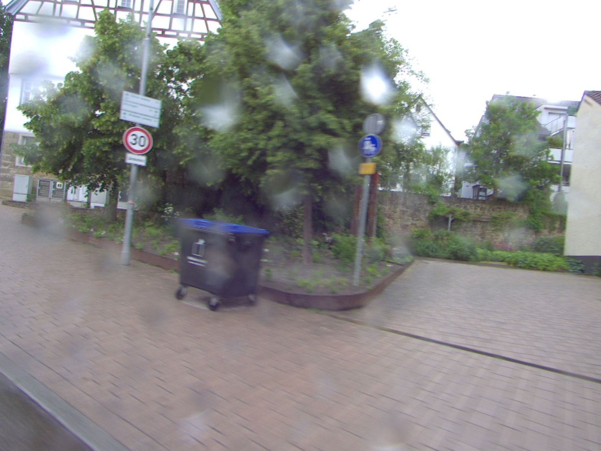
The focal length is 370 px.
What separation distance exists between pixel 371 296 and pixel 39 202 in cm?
2084

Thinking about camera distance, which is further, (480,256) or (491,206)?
(491,206)

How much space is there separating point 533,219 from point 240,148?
27771 mm

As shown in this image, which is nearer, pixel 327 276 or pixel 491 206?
pixel 327 276

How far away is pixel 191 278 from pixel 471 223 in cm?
2155

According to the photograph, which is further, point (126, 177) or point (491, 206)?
point (491, 206)

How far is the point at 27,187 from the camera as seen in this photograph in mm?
20894

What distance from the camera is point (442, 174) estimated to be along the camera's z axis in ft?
117

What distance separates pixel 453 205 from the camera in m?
28.9

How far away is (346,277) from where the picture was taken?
8241 millimetres

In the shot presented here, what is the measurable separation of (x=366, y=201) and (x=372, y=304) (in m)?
13.3

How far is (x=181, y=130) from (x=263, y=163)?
5395 millimetres

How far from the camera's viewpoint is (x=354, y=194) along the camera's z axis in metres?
13.5

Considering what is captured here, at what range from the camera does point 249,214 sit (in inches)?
782

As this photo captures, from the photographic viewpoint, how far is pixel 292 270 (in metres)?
8.28

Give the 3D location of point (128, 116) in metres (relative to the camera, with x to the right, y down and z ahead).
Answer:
(-3.89, -2.37, 8.58)

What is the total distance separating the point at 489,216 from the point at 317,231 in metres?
12.0

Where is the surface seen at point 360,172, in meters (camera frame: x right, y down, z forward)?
(1.45, -1.23, 9.00)

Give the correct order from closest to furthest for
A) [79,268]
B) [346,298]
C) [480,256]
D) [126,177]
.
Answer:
[346,298] → [79,268] → [126,177] → [480,256]

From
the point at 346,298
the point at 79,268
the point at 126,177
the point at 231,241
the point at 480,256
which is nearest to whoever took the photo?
the point at 231,241

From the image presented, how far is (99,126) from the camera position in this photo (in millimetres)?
12049

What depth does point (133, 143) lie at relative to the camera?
8649 millimetres

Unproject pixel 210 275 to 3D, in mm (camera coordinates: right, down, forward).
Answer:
(-1369, 738, 5674)
